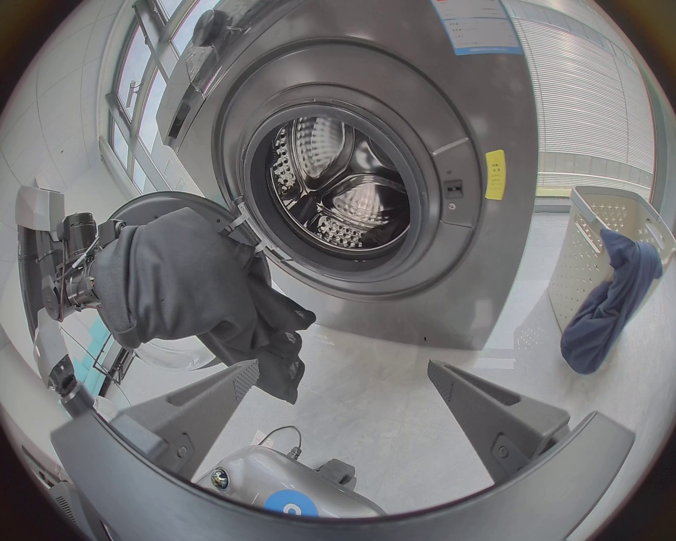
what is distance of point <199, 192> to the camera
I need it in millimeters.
The camera is 355 mm from point <199, 192>.

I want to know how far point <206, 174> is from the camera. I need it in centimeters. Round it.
Its depth is about 30 cm.

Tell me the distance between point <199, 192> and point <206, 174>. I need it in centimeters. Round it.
Straight line: 8 cm.

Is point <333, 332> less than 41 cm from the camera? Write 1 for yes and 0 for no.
0

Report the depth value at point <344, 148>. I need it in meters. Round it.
The depth is 0.44 m.

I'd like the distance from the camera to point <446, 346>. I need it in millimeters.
Around 431 mm.

